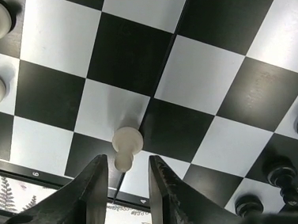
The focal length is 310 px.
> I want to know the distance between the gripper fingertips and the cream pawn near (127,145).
1.0 centimetres
